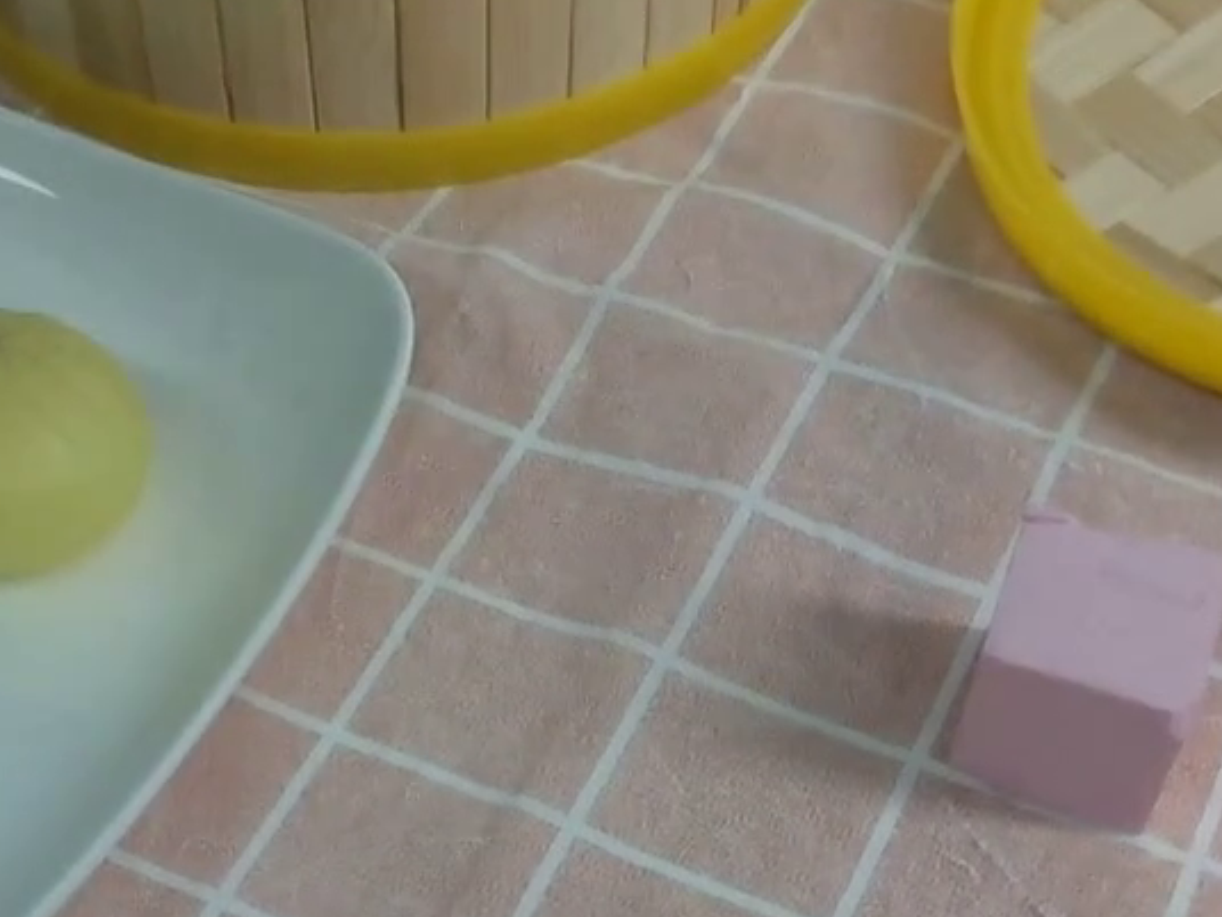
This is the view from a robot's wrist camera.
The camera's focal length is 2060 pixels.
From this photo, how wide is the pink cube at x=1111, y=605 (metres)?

I'd put it at 0.034m.

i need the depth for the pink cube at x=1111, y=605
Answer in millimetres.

That's 337mm.

